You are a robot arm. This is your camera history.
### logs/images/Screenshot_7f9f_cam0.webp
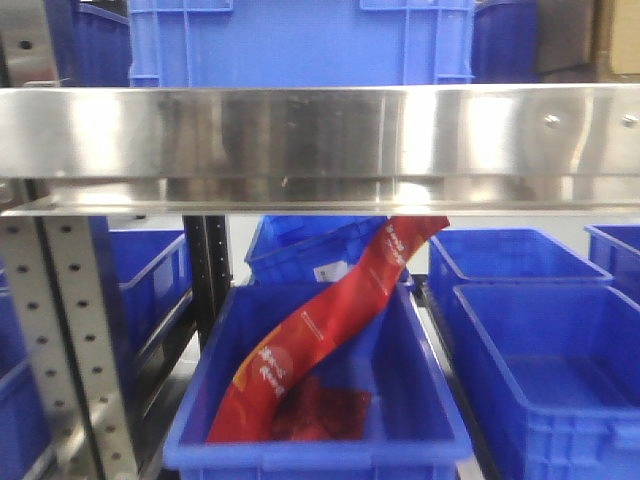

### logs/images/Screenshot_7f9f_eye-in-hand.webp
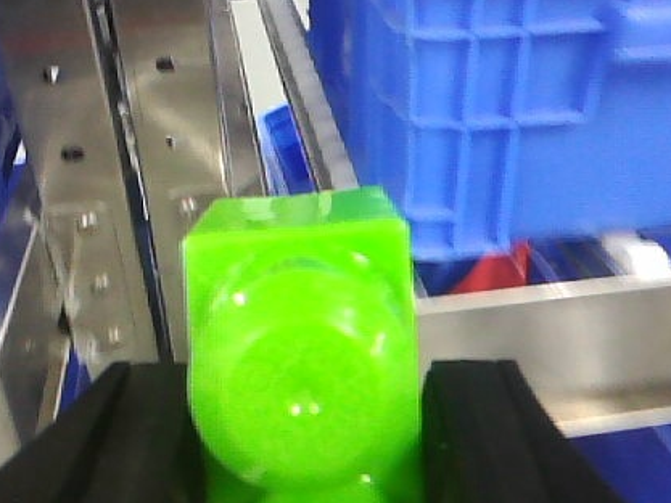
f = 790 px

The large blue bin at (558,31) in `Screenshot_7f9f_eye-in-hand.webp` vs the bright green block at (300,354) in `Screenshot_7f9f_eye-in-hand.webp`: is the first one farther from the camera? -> yes
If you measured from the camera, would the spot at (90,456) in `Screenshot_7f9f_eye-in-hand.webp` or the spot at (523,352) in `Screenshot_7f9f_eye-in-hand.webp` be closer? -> the spot at (90,456) in `Screenshot_7f9f_eye-in-hand.webp`
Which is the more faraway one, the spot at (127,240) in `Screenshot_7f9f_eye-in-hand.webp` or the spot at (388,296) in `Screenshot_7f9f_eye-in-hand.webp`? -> the spot at (127,240) in `Screenshot_7f9f_eye-in-hand.webp`
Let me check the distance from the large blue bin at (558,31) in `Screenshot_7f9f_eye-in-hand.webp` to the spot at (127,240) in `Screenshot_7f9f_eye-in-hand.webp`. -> 10.4 inches
